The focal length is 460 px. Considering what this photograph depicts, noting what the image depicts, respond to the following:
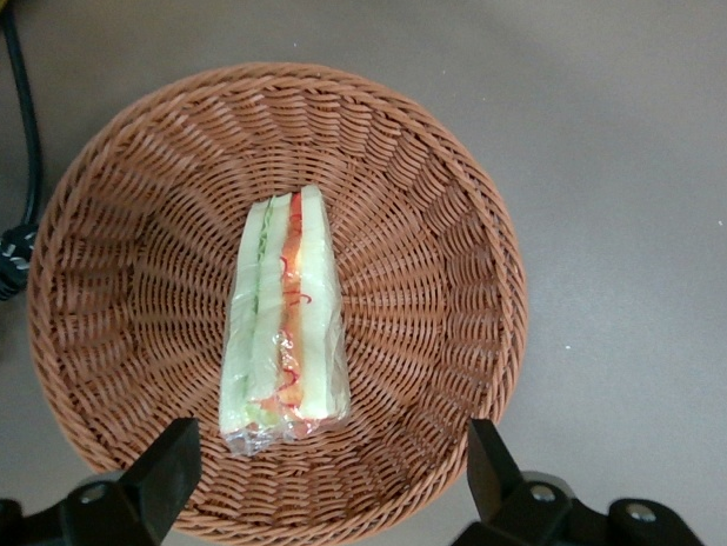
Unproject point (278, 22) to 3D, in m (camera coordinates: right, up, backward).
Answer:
(-0.057, 0.168, -0.308)

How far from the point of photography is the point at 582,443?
335 mm

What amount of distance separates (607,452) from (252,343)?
0.284m

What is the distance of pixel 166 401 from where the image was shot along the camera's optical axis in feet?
1.028

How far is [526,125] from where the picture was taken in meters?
0.316

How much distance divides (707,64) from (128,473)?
409mm

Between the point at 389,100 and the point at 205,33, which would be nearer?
the point at 389,100

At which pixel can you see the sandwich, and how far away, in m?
(287, 326), 0.218 m

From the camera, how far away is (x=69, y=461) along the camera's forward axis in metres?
0.331

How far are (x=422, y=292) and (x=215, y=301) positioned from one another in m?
0.139

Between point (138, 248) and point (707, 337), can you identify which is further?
point (707, 337)

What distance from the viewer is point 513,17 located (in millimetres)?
310

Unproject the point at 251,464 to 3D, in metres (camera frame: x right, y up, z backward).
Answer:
(-0.077, -0.132, -0.313)

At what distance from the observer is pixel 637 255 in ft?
1.062

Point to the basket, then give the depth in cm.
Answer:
[462,226], 28.0 cm

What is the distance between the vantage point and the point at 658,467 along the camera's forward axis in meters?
0.337

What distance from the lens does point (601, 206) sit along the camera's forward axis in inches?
12.62

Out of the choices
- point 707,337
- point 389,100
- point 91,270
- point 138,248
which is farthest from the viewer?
point 707,337

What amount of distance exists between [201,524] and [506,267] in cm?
24.1
